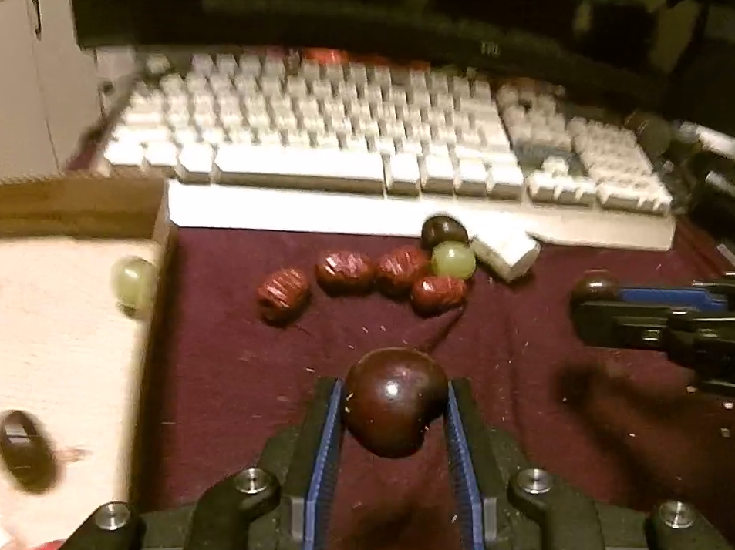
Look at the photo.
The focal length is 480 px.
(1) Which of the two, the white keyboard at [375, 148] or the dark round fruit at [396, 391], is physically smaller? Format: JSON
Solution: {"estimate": "dark round fruit"}
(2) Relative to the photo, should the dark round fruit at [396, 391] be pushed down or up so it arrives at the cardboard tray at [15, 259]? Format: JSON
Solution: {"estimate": "up"}
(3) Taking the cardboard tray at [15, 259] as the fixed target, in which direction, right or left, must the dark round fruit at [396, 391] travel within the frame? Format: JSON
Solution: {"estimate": "left"}
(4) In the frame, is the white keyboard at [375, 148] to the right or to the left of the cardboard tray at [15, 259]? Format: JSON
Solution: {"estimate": "right"}
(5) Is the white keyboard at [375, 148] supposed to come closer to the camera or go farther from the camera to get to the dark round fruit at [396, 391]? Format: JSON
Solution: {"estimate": "closer"}
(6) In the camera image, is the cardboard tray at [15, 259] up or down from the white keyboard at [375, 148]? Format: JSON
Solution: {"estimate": "down"}
